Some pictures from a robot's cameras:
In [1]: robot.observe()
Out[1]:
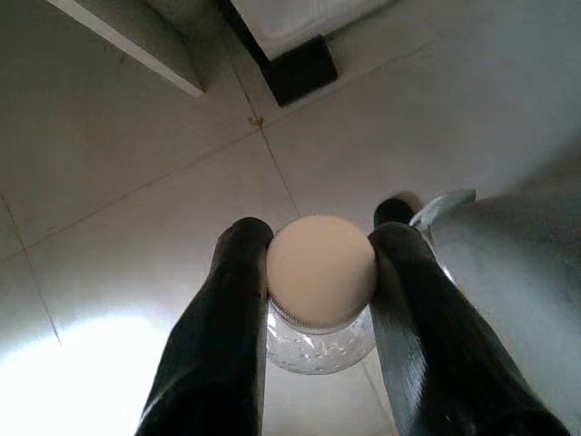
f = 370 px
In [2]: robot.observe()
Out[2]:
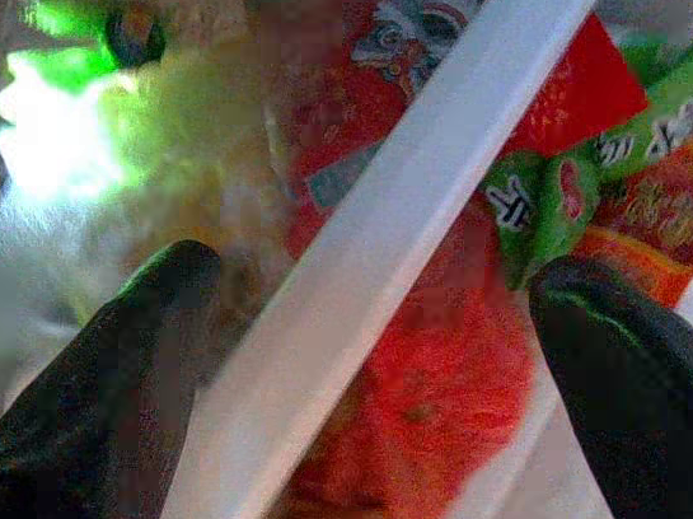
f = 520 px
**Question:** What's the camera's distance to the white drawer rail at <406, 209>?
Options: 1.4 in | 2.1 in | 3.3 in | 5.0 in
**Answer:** 5.0 in

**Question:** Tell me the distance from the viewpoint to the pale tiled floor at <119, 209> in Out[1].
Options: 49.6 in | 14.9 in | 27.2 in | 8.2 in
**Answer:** 27.2 in

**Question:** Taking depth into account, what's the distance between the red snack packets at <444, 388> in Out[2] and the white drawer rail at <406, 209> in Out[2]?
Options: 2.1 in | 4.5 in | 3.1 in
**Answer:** 4.5 in

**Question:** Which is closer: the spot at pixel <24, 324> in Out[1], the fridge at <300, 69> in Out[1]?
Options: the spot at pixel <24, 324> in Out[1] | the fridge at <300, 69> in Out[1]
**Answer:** the fridge at <300, 69> in Out[1]

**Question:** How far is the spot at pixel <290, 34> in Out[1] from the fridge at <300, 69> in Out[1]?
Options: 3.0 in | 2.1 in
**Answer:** 3.0 in

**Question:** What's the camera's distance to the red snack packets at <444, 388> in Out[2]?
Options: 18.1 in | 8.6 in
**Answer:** 8.6 in

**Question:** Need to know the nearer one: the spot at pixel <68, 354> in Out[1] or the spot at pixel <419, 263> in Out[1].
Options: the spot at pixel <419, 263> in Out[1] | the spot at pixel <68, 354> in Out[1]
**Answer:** the spot at pixel <419, 263> in Out[1]

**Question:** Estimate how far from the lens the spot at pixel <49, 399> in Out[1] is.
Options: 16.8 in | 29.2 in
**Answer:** 29.2 in

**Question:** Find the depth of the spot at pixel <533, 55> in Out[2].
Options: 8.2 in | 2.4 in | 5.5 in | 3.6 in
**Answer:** 5.5 in

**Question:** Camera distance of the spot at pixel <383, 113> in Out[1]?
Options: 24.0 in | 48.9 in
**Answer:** 24.0 in

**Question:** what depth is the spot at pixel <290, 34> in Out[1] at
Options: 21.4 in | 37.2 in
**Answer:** 21.4 in

